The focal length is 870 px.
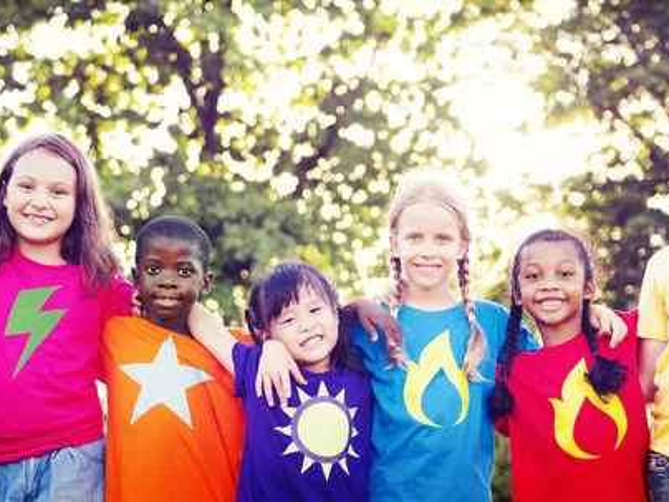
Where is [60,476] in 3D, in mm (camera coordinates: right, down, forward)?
(-952, 783, 3007)

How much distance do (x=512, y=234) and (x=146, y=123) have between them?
12.0ft

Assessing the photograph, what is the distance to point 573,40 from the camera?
9016 mm

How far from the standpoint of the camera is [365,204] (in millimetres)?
8172

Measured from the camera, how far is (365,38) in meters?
8.34

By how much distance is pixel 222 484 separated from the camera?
324 centimetres

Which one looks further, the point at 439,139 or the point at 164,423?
the point at 439,139

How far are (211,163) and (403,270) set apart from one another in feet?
15.6

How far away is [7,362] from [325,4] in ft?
19.4

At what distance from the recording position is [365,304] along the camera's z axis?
11.3ft

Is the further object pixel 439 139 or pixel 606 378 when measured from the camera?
pixel 439 139

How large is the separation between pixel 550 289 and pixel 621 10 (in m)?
6.60

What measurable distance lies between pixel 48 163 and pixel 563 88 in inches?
264

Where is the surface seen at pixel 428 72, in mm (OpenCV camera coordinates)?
(893, -1710, 8397)

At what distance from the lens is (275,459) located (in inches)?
124

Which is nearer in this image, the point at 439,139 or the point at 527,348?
the point at 527,348

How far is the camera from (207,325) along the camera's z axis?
3.45m

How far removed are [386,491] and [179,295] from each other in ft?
3.49

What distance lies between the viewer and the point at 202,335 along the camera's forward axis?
342 cm

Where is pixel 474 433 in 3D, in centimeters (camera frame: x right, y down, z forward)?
(51, 66, 321)

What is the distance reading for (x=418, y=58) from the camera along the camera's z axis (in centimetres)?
839
